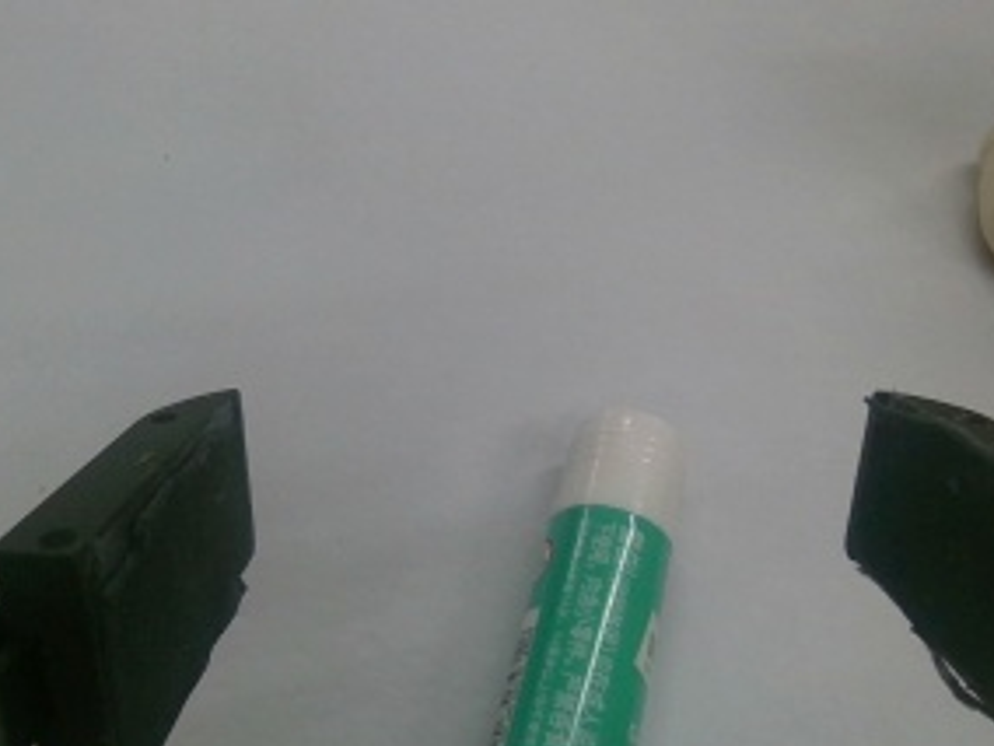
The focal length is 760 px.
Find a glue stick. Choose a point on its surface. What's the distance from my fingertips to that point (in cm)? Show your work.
Where the fingertips would meet: pixel (541, 463), depth ~ 11.2 cm
Glue stick: pixel (586, 632), depth ~ 13.3 cm
Forward = object depth - fingertip depth = 13.3 - 11.2 = 2.1 cm
Right of the fingertips ~ 1.0 cm
Down from the fingertips ~ 3.1 cm
Straight-line distance = sqrt(forward**2 + right**2 + down**2) = sqrt(2.1**2 + 1.0**2 + 3.1**2) = 3.9 cm
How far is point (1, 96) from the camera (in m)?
0.211
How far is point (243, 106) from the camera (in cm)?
22.8
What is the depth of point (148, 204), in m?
0.200
